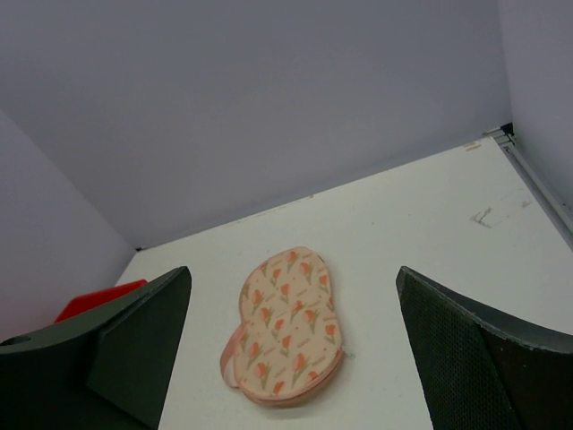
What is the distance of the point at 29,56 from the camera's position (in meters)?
0.842

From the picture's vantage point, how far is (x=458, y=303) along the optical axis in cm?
9.8

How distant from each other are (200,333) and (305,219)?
353 mm

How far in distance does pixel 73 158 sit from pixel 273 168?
59.8 centimetres

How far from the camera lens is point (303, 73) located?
0.786 meters

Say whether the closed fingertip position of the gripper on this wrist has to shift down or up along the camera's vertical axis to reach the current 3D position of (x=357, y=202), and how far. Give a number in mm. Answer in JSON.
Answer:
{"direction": "up", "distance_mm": 59}

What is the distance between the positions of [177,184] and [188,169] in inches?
2.64

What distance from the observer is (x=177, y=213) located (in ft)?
3.631

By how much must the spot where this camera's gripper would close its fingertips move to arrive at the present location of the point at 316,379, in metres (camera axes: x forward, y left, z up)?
(0.338, -0.033, -0.203)

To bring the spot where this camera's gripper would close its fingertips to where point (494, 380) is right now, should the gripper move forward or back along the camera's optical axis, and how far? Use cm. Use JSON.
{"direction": "back", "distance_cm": 7.4}

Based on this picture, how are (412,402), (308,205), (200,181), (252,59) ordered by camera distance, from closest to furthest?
1. (412,402)
2. (252,59)
3. (308,205)
4. (200,181)

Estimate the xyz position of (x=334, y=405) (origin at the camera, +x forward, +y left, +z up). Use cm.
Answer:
(48.6, -5.7, -25.7)

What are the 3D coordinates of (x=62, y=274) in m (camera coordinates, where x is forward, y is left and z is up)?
(0.987, 0.656, -0.153)

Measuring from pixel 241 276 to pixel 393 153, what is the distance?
0.478 meters

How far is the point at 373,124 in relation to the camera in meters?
0.838

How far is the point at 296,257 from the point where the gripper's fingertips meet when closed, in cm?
56.1

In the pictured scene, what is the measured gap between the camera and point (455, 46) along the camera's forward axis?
713 mm

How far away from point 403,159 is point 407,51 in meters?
0.253

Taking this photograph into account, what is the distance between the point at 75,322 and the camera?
8.5 cm

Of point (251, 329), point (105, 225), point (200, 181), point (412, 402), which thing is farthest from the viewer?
point (105, 225)

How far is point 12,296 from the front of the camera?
86.3 centimetres

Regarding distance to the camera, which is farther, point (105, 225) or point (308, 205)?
point (105, 225)

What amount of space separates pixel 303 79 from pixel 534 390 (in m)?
0.812

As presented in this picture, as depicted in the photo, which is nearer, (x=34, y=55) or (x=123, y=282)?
(x=34, y=55)

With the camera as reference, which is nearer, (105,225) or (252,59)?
(252,59)

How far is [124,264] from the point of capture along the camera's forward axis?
1187 mm

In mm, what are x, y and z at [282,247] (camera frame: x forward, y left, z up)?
(825, 26, -63)
